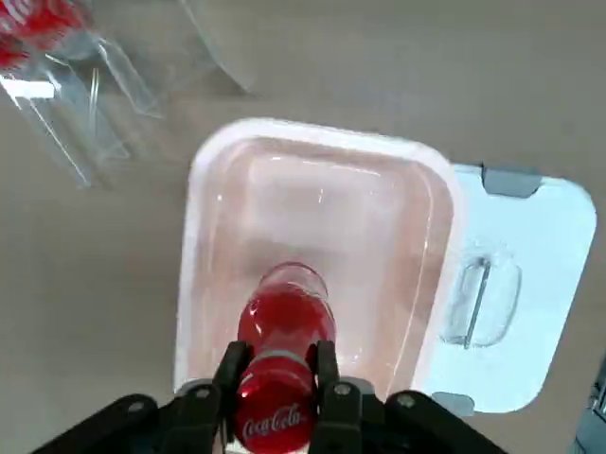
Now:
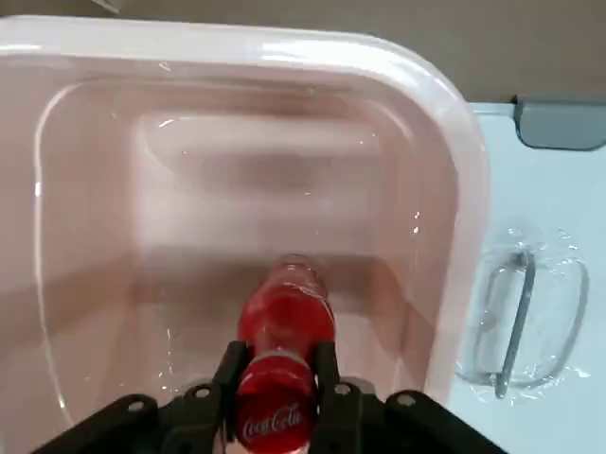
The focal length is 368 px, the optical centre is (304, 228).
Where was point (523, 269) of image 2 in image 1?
[483, 267]
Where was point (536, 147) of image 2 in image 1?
[492, 194]
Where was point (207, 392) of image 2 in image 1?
on the gripper
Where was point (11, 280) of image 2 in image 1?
[207, 246]
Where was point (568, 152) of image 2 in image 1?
[511, 198]
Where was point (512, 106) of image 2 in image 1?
[480, 168]
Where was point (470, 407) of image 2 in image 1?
[446, 359]
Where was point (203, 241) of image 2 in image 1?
[282, 237]
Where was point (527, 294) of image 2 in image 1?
[484, 283]
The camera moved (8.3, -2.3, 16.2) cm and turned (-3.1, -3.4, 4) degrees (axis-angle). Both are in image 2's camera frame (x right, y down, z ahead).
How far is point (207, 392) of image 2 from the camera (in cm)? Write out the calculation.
Match in image 1: it moves with the camera, so can't triangulate
Estimated depth ≈ 10.8 cm
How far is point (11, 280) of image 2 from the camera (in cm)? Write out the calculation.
Match in image 1: (207, 246)
Lens distortion: small
Corrected for the turn = (207, 246) rotated by (3.1, 3.4, -4) degrees = (231, 232)
Shift in x = 231 - 11 = 220 px
Pixels from centre = 231 - 304 = -73 px
Depth = (focal length · move right - pixels from centre · move ahead) / shift = (368 · 8.3 - (-73) · 16.2) / 220 = (3054.4 - (-1182.6)) / 220 = 4237 / 220 = 19.3 cm
